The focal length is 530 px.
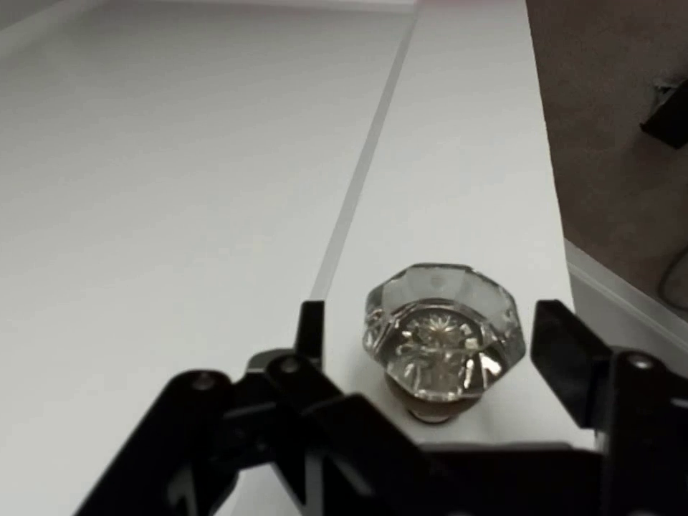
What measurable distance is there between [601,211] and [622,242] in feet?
0.32

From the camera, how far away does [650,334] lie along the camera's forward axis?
125.0 cm

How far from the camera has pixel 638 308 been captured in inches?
49.27

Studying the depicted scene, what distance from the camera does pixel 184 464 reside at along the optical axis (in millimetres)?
89

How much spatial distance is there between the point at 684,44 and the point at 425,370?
97.7 cm

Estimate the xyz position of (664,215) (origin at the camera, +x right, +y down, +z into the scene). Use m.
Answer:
(0.670, -0.089, 1.110)

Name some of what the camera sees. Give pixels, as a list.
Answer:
- outer faceted glass knob (444, 333)

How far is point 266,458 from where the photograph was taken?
11.8 cm

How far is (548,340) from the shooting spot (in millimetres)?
156

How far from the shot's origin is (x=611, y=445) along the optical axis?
0.288 feet

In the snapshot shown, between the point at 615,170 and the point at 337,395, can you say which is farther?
the point at 615,170

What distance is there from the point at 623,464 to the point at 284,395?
0.204ft

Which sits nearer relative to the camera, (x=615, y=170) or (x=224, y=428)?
(x=224, y=428)

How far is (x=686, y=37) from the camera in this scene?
2.918 ft

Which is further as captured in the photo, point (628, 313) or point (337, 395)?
point (628, 313)

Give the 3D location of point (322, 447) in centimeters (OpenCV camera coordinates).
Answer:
(-0.4, 3.4, 9.3)

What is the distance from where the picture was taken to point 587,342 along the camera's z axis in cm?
13.5

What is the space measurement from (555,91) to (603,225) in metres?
0.34
